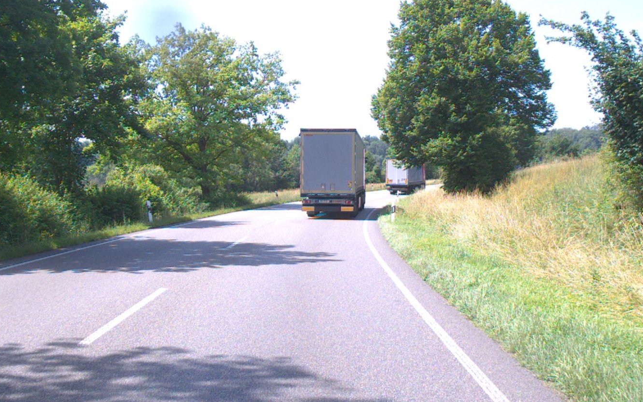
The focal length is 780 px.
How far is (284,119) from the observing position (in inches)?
2200

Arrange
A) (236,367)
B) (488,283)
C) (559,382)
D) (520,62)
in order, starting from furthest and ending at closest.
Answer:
(520,62) → (488,283) → (236,367) → (559,382)

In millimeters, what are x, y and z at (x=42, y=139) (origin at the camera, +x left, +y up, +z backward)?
(10119, 2127, -27932)

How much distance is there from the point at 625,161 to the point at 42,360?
12186 mm

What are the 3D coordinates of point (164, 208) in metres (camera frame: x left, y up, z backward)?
(7.89, -0.37, -38.91)

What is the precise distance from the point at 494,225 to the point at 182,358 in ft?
45.5

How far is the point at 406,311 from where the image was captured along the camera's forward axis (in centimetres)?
970

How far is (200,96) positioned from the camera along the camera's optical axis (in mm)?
47840

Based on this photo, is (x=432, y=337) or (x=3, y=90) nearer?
(x=432, y=337)

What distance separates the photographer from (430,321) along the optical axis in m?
9.01

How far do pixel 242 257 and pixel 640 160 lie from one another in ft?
27.2

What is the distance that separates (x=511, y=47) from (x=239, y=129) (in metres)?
21.0

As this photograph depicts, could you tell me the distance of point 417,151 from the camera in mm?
46402

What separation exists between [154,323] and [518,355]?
13.2 ft

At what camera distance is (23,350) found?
7.33 m

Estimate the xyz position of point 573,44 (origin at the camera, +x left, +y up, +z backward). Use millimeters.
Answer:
(-4942, 2918, -15250)

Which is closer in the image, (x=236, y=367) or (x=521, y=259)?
(x=236, y=367)

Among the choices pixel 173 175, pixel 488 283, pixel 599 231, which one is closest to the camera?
pixel 488 283

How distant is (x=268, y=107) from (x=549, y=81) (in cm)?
1821

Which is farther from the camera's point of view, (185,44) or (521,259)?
(185,44)

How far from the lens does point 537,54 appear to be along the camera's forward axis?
43.6 metres

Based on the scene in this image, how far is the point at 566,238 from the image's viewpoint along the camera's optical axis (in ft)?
55.1

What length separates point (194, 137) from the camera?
57704 mm
